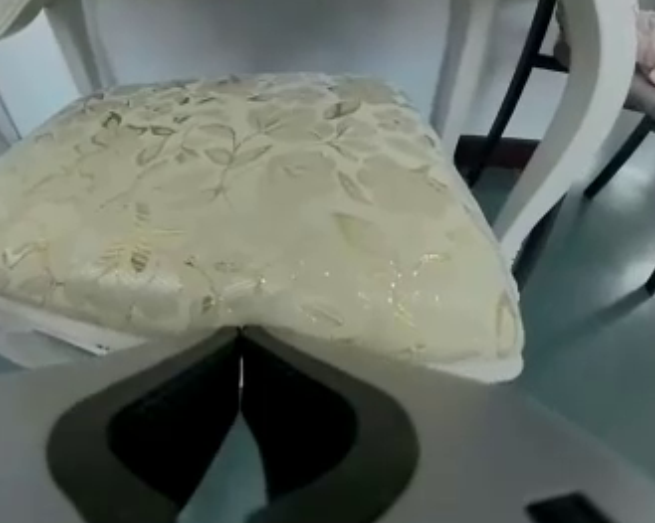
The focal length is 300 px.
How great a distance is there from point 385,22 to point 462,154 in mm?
415

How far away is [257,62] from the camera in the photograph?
0.595 m

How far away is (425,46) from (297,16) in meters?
0.304

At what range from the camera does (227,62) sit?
586 millimetres

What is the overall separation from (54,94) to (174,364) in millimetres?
1104

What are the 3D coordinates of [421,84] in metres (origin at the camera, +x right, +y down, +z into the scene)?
(0.254, -0.415, 0.672)

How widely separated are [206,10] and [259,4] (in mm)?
129

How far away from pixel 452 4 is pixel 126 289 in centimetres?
74.6

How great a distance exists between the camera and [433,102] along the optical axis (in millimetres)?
713

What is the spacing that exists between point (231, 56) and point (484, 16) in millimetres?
561

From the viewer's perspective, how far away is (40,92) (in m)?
0.580

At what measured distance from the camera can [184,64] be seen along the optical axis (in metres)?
0.576

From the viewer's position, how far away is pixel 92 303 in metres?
0.109

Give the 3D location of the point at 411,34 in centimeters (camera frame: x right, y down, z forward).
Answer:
(22.0, -48.3, 56.5)

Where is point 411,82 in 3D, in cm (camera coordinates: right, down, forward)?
(22.8, -41.8, 66.6)

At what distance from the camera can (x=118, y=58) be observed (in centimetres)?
53.0

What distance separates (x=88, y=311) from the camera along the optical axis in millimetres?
110

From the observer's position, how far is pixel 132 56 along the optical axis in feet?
1.747
